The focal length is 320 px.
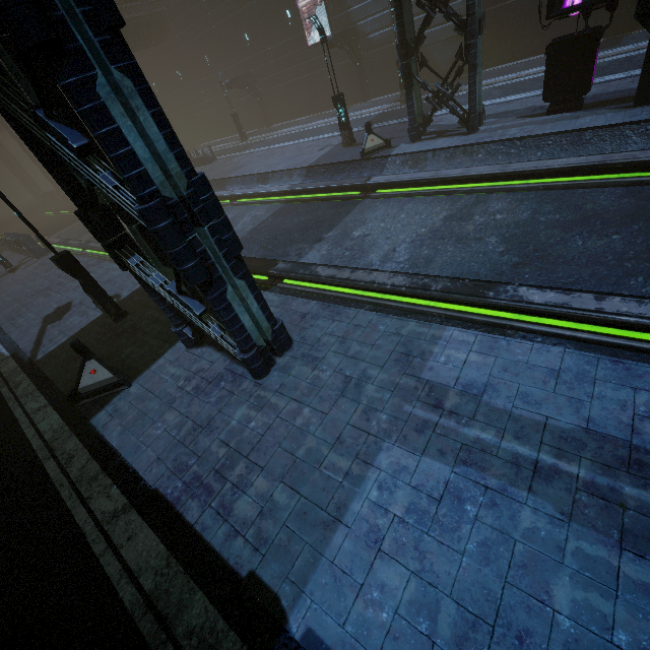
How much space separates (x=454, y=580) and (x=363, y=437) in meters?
1.99

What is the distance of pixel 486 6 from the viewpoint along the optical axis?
2027 centimetres

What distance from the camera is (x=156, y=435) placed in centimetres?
636

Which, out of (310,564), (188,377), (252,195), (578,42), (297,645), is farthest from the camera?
(252,195)

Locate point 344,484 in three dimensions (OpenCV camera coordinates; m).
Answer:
(0.28, 2.23, 4.54)

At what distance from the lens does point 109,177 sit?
460 cm

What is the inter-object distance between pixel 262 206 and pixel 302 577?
1805cm

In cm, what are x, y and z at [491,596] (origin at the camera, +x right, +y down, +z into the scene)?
(167, 274, 327)

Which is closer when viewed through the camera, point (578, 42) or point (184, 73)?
point (578, 42)

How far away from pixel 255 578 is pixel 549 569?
10.8 ft

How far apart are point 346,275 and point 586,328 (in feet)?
18.0

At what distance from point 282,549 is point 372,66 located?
32.6 m

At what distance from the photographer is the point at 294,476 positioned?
4855 mm

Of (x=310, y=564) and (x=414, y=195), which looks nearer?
(x=310, y=564)

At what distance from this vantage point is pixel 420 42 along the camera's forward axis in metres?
13.3

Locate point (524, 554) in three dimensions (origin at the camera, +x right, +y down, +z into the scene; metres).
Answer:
(2.11, 2.42, 3.43)

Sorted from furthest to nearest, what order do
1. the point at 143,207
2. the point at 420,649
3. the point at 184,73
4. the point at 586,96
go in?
the point at 184,73 > the point at 586,96 > the point at 143,207 > the point at 420,649

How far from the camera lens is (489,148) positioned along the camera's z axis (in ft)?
40.9

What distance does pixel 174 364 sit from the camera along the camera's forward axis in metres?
7.95

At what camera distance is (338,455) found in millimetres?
4887

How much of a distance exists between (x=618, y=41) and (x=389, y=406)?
24.9 m

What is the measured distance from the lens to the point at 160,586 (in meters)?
4.30

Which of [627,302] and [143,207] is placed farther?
[627,302]
